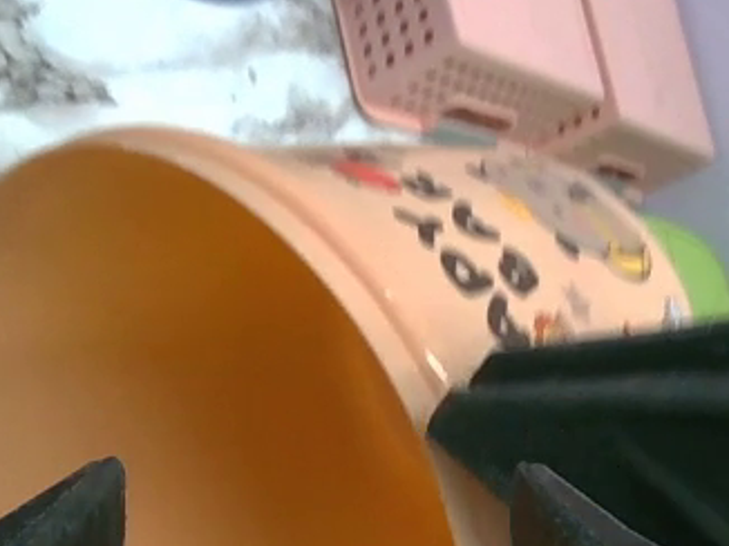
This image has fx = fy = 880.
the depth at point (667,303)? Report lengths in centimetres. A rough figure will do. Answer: 30
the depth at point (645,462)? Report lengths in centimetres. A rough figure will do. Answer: 16
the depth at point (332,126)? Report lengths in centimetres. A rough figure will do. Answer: 58
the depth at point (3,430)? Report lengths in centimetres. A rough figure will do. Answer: 32
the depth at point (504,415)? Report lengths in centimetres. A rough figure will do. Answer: 17
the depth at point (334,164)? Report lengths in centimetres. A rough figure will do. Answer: 26
